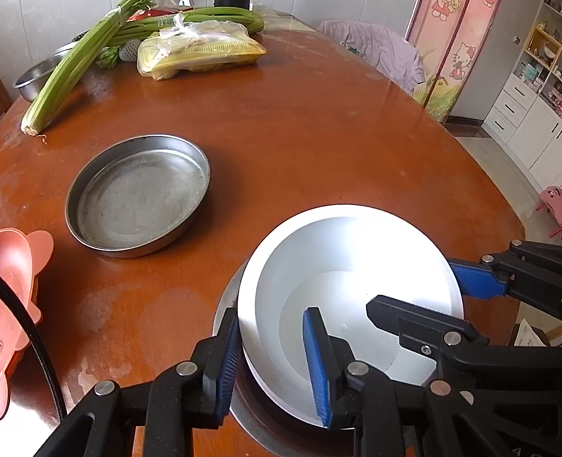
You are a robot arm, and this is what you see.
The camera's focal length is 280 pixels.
depth from camera for the spot at column 423, row 127 Answer: 38.3 centimeters.
Let me know the depth of the spot at column 465, row 177. Answer: 32.1 centimeters.
Guess how far the spot at column 89, row 172 is from the lens. Answer: 21.8 centimeters.
Along the viewing direction, how far away is the spot at column 84, row 316? Answer: 15.8 centimeters.
Give me the range from the camera to the spot at column 464, row 139. Answer: 202.8 centimeters.
Which is the more faraway one, the spot at column 361, row 158 or the spot at column 368, row 295? Answer: The spot at column 361, row 158.
